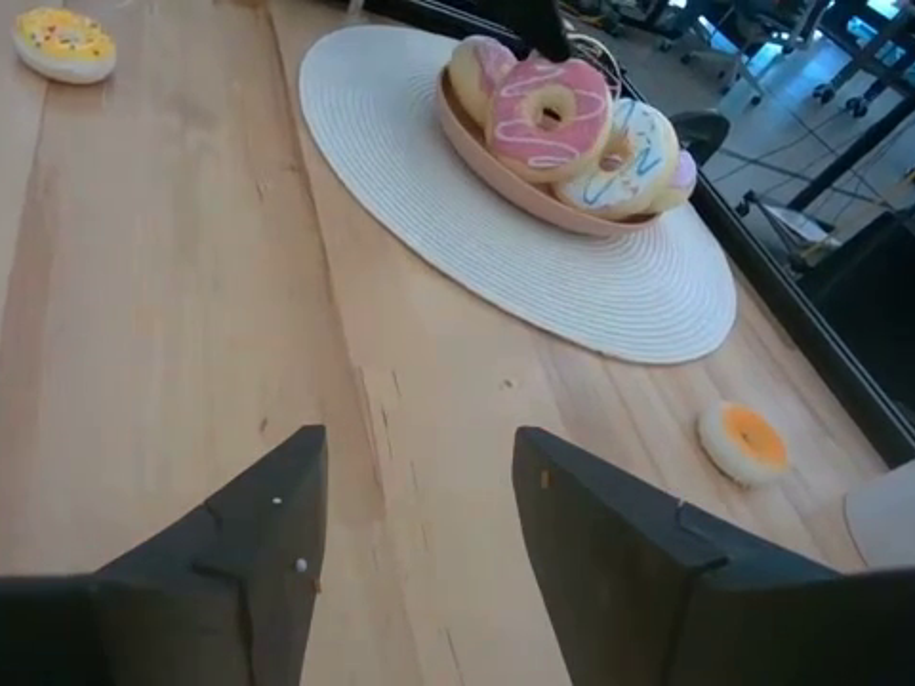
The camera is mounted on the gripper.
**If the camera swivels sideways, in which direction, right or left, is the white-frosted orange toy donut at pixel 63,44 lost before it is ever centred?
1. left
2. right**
2.

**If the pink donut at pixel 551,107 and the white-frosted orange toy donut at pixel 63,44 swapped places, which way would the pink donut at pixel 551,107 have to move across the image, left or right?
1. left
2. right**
1.

